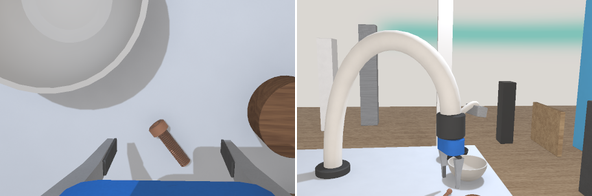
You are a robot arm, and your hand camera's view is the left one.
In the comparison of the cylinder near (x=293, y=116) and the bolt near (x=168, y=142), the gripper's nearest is the bolt.
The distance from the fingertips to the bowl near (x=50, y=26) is 10.5 centimeters.
